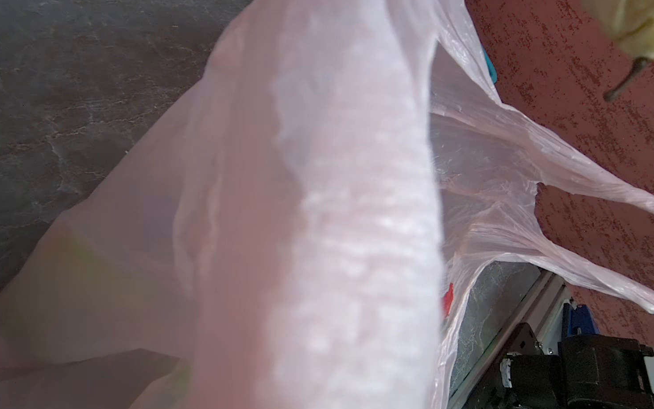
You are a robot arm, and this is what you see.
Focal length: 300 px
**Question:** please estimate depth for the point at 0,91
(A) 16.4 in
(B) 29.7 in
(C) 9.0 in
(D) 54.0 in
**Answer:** C

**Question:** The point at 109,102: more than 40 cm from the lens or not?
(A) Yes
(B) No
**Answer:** B

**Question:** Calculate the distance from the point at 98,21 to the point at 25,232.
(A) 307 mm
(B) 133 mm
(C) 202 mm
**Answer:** C

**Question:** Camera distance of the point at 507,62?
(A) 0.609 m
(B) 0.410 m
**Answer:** A

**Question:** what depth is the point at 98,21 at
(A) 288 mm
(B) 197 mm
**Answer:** A

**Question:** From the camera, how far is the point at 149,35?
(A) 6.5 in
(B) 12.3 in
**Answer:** B

